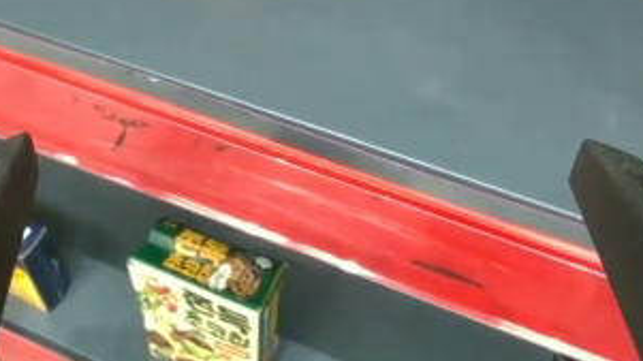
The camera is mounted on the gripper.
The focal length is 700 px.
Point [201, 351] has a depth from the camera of 22.7 inches.
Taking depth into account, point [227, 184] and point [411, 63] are 3.4 inches apart.
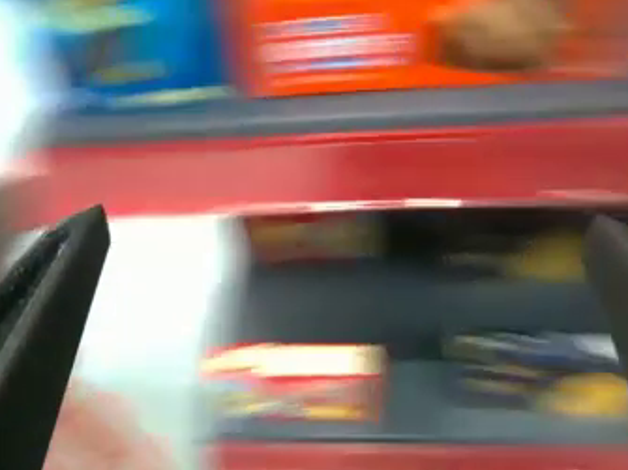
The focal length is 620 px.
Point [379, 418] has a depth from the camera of 26.1 inches.
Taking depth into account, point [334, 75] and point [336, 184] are 2.1 inches apart.
